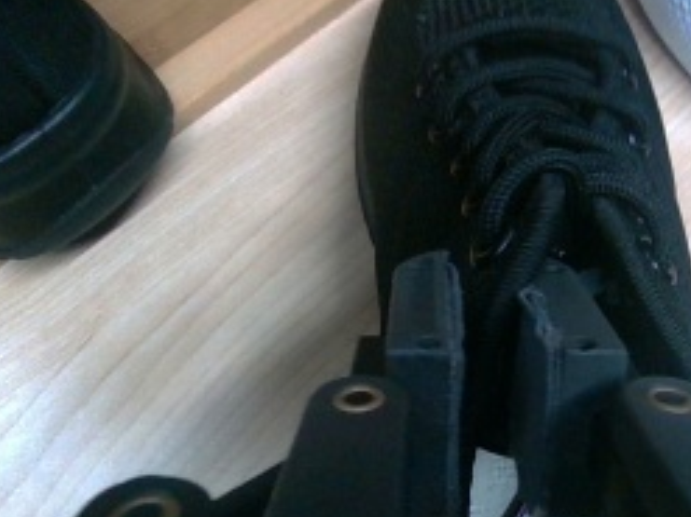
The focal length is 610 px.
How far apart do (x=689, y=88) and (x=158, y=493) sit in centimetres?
23.9

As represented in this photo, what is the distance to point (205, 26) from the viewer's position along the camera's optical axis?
9.72 inches

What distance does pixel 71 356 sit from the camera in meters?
0.210

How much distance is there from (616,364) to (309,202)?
0.159 meters

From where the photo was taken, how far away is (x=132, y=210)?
22.7 cm

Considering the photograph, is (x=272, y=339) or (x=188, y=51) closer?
(x=272, y=339)

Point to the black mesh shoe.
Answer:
(530, 132)

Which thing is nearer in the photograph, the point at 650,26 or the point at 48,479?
the point at 48,479

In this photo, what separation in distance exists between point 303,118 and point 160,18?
0.231 feet

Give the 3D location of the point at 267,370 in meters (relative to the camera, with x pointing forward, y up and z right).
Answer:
(0.202, -0.037, -0.025)

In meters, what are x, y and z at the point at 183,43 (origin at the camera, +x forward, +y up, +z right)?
(0.244, 0.082, -0.061)

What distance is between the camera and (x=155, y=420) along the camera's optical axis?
0.200 m

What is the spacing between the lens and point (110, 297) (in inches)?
8.50

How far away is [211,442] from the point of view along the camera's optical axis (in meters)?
0.196

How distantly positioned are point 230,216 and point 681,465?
0.185 m

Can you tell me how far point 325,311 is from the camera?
207 mm

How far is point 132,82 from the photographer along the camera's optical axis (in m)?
0.198

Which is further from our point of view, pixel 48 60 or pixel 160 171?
pixel 160 171
